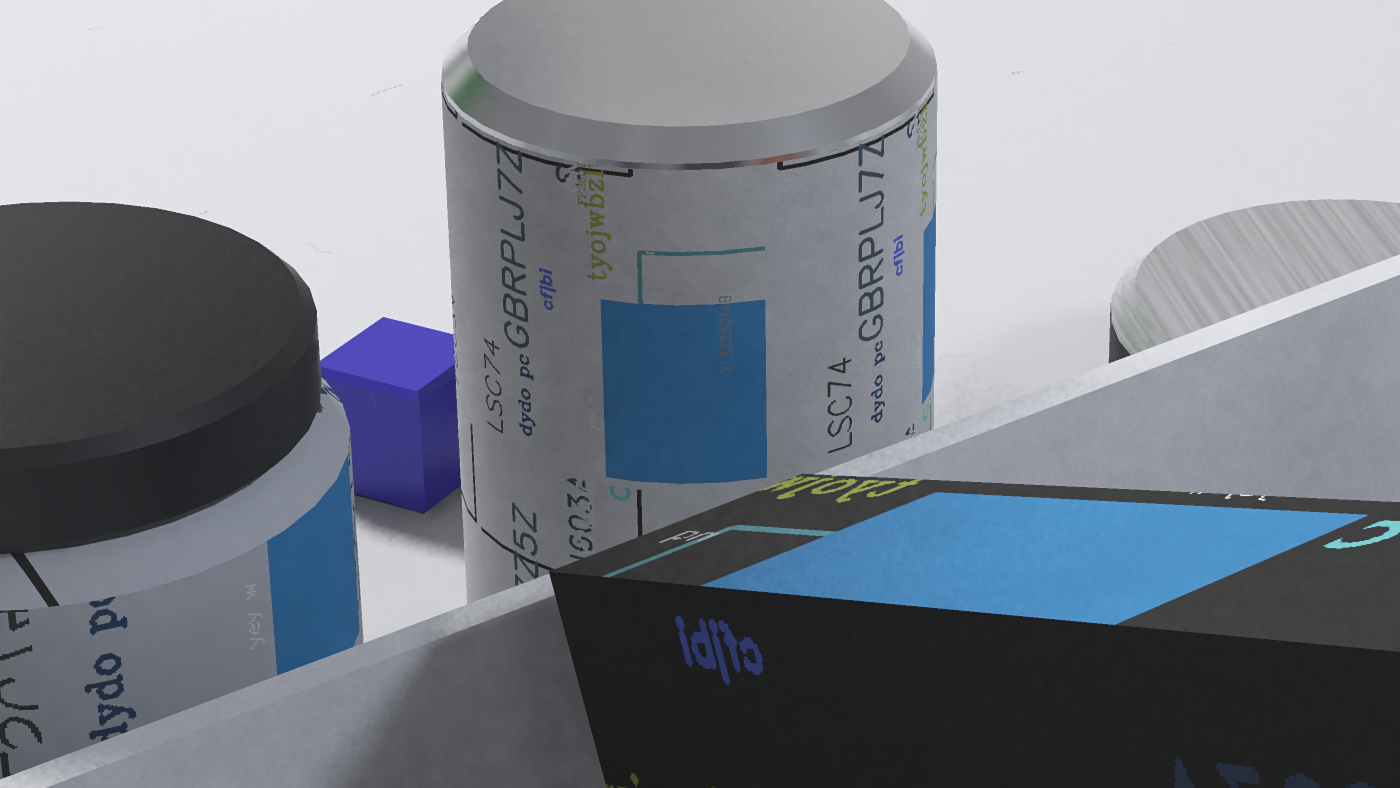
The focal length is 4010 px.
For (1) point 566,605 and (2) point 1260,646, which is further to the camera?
(1) point 566,605

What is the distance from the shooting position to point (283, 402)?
51.7cm

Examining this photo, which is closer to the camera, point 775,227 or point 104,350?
point 104,350

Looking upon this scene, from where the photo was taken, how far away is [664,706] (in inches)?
18.97

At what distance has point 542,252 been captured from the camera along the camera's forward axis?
0.58m

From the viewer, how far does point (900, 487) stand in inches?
19.36

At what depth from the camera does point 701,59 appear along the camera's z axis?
1.933 feet

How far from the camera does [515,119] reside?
576mm

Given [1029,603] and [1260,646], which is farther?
[1029,603]

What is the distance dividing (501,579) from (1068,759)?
0.693 ft

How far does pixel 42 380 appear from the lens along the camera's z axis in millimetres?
512

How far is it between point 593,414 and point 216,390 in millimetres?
90

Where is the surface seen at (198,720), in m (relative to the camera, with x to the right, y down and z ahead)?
(-0.062, 0.040, 0.494)

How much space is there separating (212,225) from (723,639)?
0.407 feet

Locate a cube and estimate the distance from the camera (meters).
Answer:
[399,412], 0.687 meters

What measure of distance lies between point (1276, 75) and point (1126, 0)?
0.174 ft

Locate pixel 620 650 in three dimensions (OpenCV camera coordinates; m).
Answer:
(-0.010, 0.031, 0.487)

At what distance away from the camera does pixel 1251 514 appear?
43.1 cm
